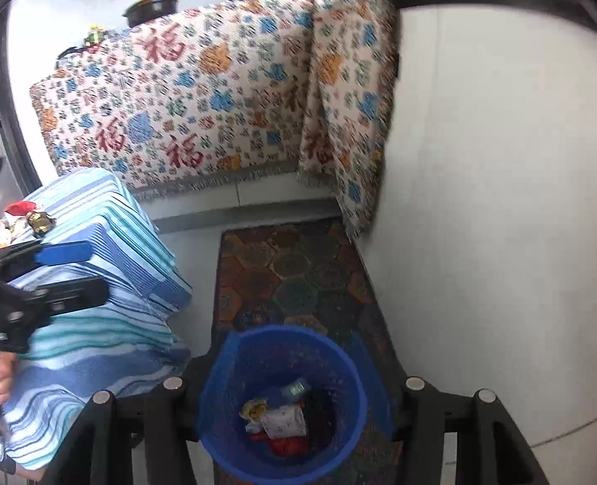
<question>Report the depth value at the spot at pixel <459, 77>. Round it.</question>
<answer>22 cm</answer>
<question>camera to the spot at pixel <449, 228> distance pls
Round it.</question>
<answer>31 cm</answer>
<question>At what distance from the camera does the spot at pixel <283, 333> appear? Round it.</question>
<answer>40 cm</answer>
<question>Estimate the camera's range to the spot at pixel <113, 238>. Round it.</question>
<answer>33 cm</answer>
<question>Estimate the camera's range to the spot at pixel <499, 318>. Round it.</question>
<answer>22 cm</answer>
